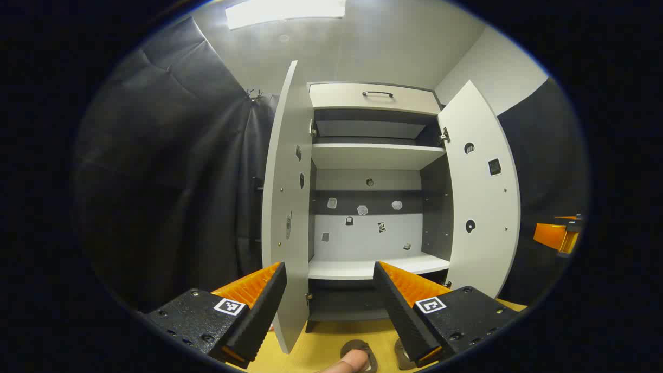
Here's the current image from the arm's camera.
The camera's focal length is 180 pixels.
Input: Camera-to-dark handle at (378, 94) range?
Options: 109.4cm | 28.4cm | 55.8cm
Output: 55.8cm
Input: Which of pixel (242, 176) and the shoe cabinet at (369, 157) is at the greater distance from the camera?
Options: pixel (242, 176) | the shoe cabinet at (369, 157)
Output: pixel (242, 176)
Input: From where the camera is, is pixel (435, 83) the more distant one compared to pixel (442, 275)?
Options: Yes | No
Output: Yes
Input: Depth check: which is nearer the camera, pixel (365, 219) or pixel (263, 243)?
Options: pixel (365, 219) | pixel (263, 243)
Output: pixel (263, 243)
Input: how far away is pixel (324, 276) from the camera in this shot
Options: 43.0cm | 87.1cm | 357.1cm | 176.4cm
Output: 43.0cm
